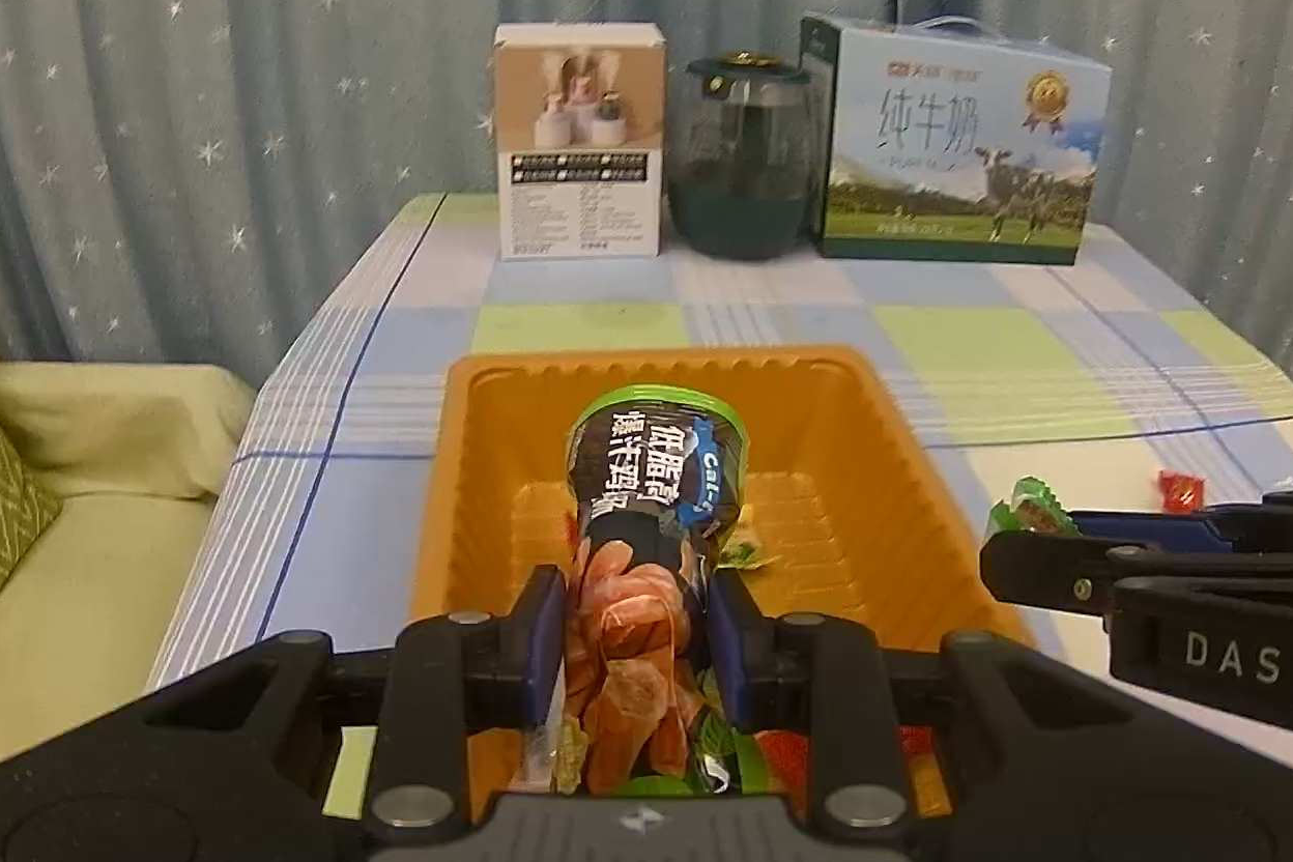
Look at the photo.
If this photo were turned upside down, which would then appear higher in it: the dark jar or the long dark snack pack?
the long dark snack pack
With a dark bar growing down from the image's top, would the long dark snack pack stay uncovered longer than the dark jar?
yes
